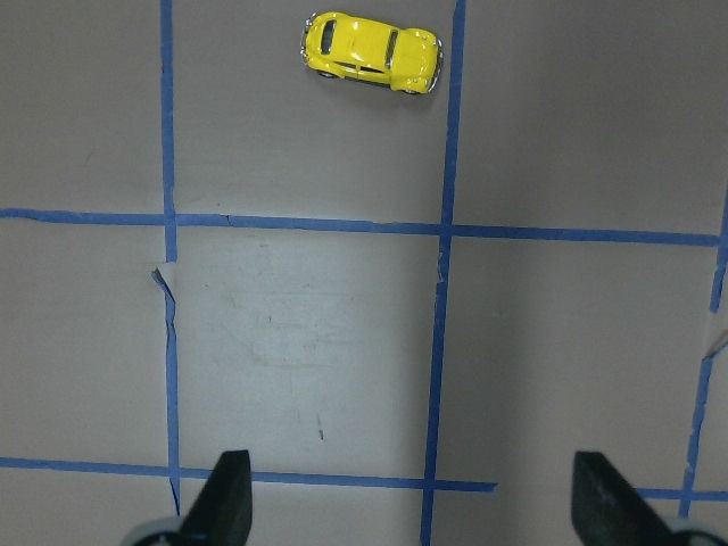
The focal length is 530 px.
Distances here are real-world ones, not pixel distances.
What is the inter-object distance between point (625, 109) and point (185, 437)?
48.9 centimetres

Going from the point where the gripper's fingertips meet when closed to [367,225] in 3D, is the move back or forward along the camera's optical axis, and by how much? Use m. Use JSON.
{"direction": "forward", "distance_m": 0.303}

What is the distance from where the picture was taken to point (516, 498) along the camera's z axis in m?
0.501

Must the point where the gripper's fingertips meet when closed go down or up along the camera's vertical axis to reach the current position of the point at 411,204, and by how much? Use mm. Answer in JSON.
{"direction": "up", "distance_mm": 119}

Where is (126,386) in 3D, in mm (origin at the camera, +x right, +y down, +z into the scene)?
(-224, 104, 492)

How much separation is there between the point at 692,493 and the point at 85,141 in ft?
2.095

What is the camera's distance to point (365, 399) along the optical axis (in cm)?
48.9

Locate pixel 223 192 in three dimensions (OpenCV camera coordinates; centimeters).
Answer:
(-12.6, -7.2, 46.2)

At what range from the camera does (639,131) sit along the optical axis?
445mm

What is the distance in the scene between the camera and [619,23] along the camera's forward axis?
0.432 meters

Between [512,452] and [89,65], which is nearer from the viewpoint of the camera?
[89,65]

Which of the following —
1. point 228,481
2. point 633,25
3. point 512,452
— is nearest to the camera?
point 228,481

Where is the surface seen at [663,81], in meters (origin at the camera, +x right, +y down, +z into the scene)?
(0.247, -0.162, 0.438)

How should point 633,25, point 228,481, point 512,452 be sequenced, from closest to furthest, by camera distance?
point 228,481
point 633,25
point 512,452

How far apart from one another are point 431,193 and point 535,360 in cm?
17.8

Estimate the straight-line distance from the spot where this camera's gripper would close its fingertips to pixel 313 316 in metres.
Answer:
0.324

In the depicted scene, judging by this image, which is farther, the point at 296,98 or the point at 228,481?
the point at 296,98

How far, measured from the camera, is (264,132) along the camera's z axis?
0.454 meters

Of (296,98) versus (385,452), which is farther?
(385,452)

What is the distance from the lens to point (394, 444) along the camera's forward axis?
19.49 inches

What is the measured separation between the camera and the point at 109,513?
20.21 inches

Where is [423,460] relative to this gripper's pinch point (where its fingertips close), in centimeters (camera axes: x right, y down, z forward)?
(4.1, 11.7, 33.7)

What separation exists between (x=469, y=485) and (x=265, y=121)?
382 mm

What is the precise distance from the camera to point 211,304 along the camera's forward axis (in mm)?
478

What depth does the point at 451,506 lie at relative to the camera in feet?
1.654

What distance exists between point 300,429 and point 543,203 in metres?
0.301

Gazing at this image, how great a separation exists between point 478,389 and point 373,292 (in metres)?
0.132
